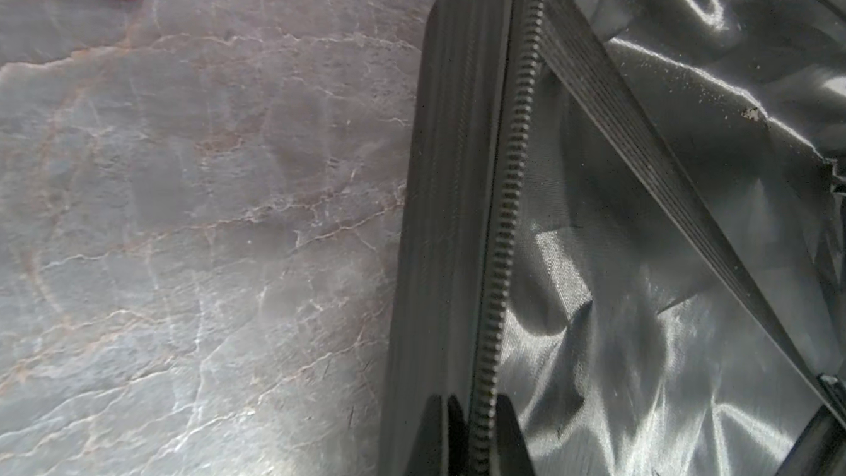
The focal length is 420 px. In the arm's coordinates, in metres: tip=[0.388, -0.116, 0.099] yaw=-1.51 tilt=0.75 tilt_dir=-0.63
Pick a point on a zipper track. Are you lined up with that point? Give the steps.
Zipper track: at (477, 434)
Spot straight below the gripper: (354, 337)
Offset right in the image ~ -0.008 m (as if seen from straight overhead; perspective puts the point's pixel right of the landing spot)
Offset up in the image ~ 0.007 m (as if seen from straight overhead; perspective puts the point's pixel below the landing spot)
Image right, in the arm's axes = (cos(yaw), sin(yaw)) = (cos(-1.51), sin(-1.51)) = (0.061, -0.998)
Image up, in the arm's axes = (-sin(yaw), cos(yaw)) = (0.998, 0.061)
Move = offset right * image right + offset up * image up = -0.008 * (0.061, -0.998) + 0.007 * (0.998, 0.061) = (0.006, 0.008) m
New position = tip + move = (0.388, -0.116) + (0.006, 0.008) = (0.394, -0.108) m
Distance to move = sqrt(0.006**2 + 0.008**2) = 0.010 m
Lined up (within 0.02 m)? 0.010 < 0.02, so yes
